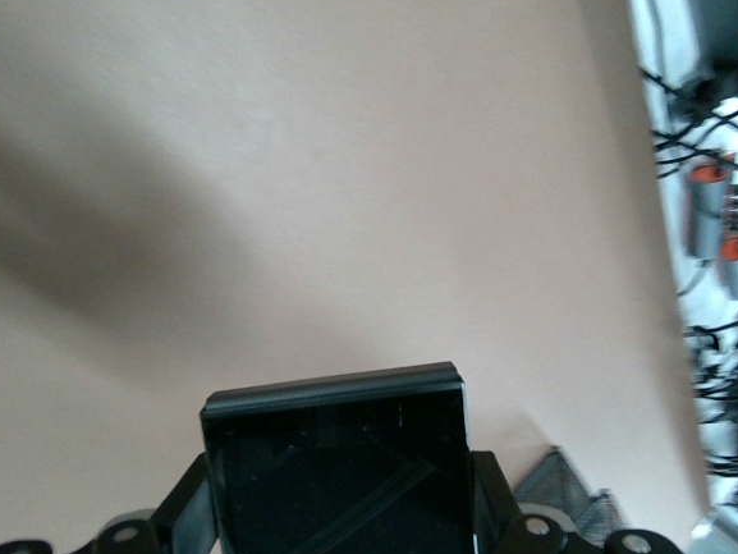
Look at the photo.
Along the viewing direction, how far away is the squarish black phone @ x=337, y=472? ~0.133 m.
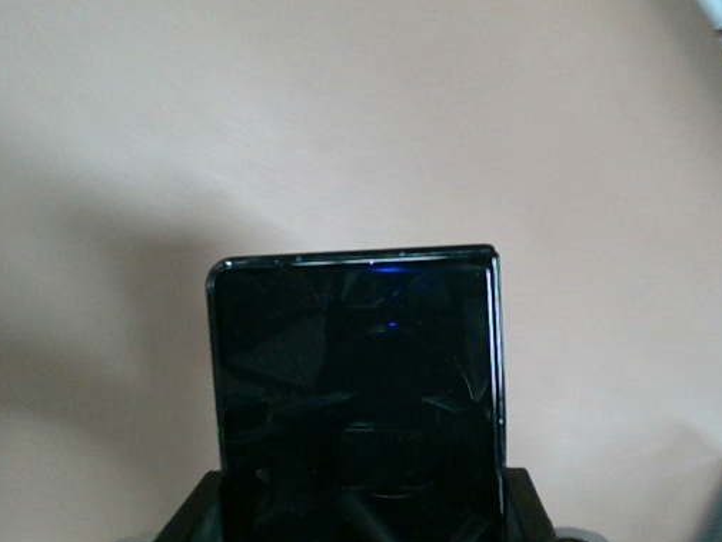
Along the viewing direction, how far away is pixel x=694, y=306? ~0.373 m.
